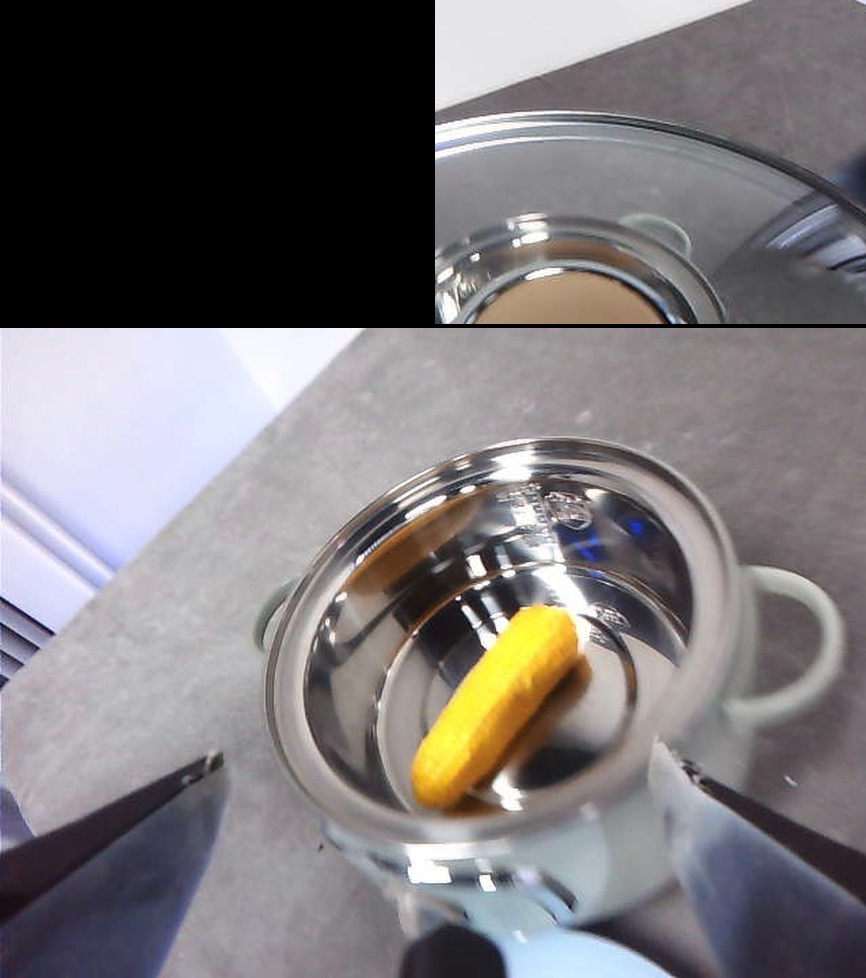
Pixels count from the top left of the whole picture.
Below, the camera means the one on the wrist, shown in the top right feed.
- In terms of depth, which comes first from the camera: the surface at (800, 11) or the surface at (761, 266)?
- The surface at (761, 266), I think.
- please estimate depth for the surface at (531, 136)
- Its depth is about 20.3 cm.
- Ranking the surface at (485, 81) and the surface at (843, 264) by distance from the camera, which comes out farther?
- I'd go with the surface at (485, 81).
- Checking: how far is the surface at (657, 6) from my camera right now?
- Somewhere near 103.7 cm.
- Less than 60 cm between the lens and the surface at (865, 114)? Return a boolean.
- False
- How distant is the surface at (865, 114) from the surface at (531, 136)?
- Roughly 77.1 cm.
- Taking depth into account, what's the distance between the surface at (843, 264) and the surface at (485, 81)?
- Best guess: 78.1 cm.
